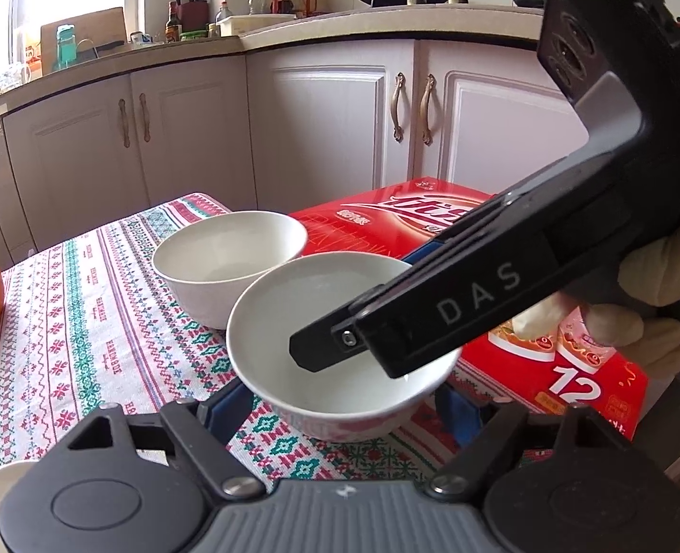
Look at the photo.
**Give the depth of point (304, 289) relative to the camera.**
19.6 cm

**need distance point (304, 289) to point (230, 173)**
103.3 cm

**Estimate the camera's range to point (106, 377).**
19.9 cm

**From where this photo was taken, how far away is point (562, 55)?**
9.8 cm

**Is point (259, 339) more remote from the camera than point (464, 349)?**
no

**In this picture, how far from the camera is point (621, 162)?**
6.8 cm

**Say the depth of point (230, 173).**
110.7 cm

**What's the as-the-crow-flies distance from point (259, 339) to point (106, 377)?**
13.0 cm

